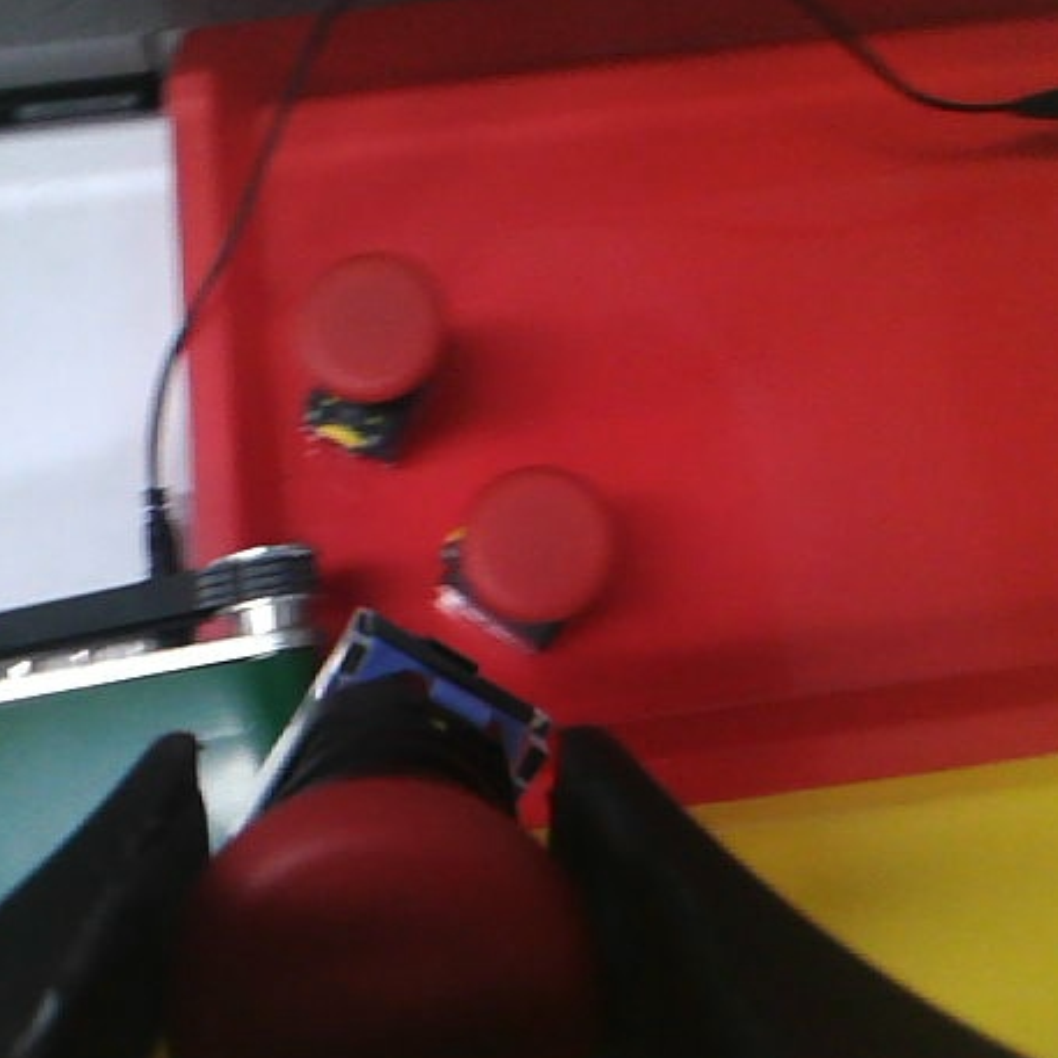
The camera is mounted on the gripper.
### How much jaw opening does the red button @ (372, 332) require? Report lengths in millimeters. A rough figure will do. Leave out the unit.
36

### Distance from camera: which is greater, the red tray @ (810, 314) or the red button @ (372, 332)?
red tray

